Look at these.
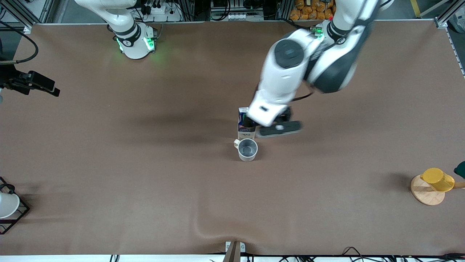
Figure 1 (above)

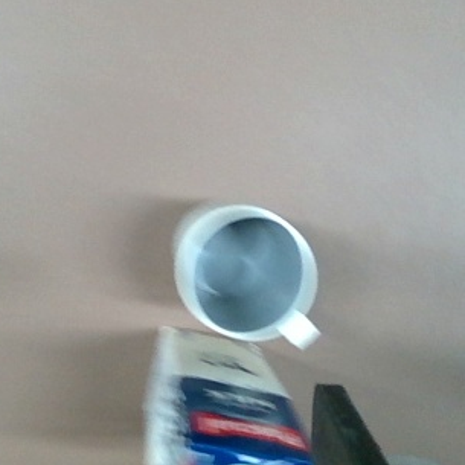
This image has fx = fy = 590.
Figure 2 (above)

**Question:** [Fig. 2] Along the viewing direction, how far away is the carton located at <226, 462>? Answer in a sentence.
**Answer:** The range from the camera to the carton located at <226, 462> is 0.278 m.

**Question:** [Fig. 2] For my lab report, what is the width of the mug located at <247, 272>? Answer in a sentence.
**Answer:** The true width of the mug located at <247, 272> is 0.089 m.

